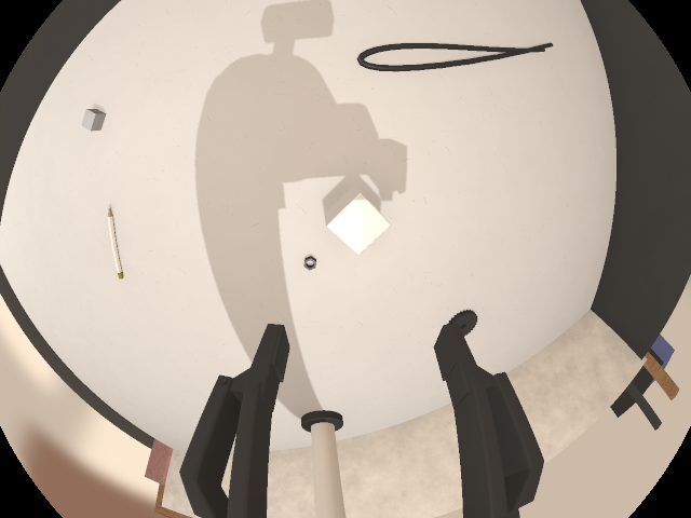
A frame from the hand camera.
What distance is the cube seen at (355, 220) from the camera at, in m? It's about 0.204 metres away.
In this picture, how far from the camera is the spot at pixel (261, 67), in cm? 16.4 centimetres or so.
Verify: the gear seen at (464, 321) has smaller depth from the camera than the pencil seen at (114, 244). Nope
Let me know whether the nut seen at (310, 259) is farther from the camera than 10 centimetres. Yep
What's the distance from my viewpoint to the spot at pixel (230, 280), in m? It's about 0.260 metres away.
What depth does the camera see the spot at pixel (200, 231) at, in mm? Roughly 229 millimetres from the viewpoint.
